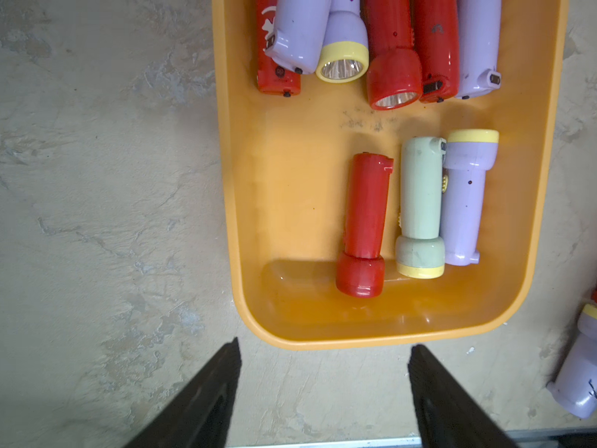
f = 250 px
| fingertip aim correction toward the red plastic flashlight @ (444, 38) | right: 9 cm, up: 12 cm |
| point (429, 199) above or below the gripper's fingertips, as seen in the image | above |
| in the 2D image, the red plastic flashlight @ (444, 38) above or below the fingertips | above |
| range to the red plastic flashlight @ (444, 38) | 20 cm |
